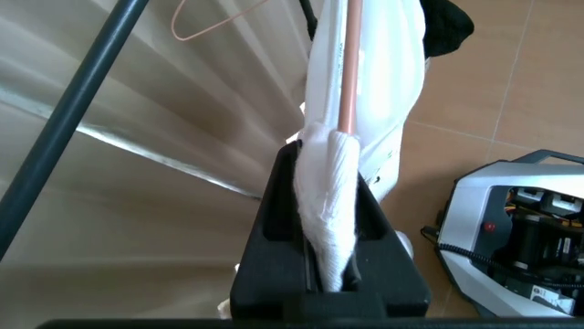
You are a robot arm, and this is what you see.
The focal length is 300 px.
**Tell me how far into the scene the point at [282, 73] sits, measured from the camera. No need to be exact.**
Estimated at 126 cm.

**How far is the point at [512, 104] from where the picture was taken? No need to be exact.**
Close to 124 cm.

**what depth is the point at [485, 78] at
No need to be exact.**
Roughly 131 cm.

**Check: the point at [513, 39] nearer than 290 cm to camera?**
yes

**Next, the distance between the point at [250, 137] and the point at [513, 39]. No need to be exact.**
roughly 125 cm

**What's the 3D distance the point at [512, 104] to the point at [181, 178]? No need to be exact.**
Just about 134 cm.

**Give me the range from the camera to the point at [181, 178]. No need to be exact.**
Its depth is about 82 cm.

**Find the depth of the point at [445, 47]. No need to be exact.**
Estimated at 106 cm.

